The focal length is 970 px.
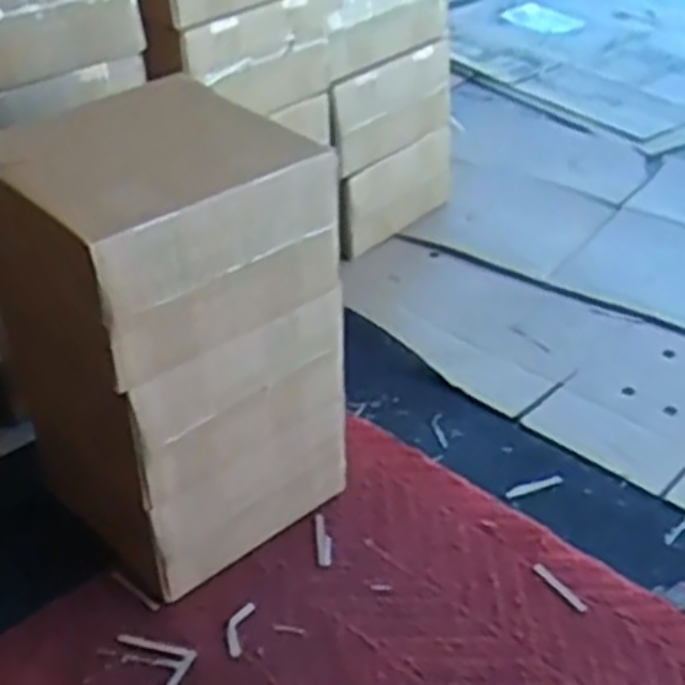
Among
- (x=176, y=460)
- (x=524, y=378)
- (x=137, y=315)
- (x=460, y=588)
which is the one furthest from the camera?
(x=524, y=378)

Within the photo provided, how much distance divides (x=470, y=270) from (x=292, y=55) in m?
0.429

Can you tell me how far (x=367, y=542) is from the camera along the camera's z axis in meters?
1.077

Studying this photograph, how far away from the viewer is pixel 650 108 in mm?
2182

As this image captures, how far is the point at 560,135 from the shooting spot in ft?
7.871

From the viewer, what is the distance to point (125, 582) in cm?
100.7

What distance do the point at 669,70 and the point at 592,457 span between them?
131.0 cm

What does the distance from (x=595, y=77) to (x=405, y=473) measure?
159.1 cm

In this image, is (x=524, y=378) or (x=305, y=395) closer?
(x=305, y=395)

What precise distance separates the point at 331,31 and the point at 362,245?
1.260 feet

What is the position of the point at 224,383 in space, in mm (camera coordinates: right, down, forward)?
(-112, 39, 917)

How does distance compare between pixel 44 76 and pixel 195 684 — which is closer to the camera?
pixel 195 684

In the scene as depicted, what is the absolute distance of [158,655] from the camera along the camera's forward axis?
37.57 inches

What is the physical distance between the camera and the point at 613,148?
2293mm

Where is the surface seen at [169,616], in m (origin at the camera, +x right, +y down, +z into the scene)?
(-0.178, 0.280, 0.990)

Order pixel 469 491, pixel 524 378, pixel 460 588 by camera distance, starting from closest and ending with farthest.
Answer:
pixel 460 588 < pixel 469 491 < pixel 524 378

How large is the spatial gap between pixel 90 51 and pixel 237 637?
0.680 metres

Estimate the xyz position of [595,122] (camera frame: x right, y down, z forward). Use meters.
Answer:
(0.595, -0.517, 2.317)

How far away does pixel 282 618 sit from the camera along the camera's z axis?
0.996 m

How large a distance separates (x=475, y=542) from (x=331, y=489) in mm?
172

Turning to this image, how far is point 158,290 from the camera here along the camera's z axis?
2.621 ft

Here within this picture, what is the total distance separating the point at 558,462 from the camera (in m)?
1.207

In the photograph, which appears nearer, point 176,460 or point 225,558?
point 176,460
